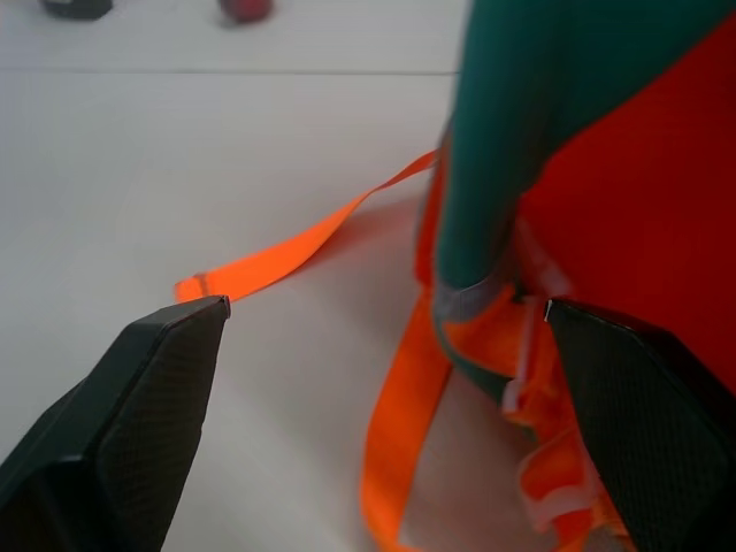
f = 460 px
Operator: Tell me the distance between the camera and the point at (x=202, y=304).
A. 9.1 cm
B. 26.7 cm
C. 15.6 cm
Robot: A
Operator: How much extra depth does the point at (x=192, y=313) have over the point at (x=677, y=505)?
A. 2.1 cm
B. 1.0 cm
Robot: A
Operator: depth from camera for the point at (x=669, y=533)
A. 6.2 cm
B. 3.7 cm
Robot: A
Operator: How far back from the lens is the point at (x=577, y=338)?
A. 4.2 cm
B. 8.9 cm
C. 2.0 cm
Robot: B
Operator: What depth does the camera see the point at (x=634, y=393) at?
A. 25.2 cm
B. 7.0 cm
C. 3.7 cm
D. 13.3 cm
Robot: B
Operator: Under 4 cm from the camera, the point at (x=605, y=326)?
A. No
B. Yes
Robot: A
